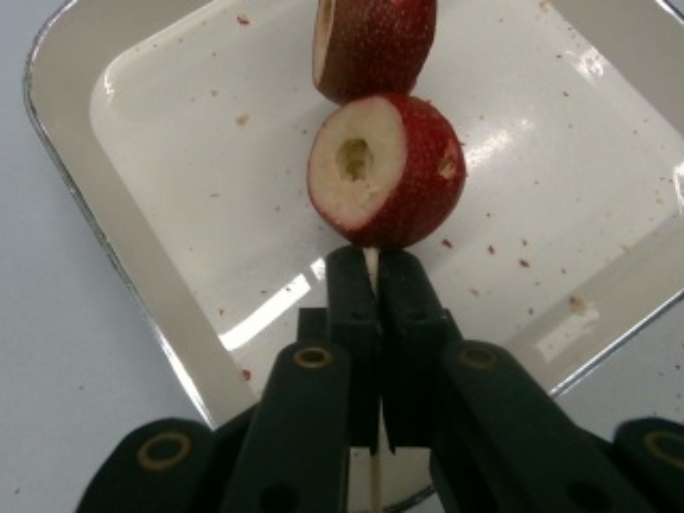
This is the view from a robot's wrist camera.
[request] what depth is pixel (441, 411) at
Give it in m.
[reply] about 0.070 m
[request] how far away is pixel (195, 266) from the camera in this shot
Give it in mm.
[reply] about 119 mm
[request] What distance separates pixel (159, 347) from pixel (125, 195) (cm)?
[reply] about 4.2 cm
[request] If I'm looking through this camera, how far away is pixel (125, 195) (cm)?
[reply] about 12.2 cm
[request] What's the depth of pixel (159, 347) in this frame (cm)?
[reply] about 11.6 cm
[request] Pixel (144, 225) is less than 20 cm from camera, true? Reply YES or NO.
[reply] YES
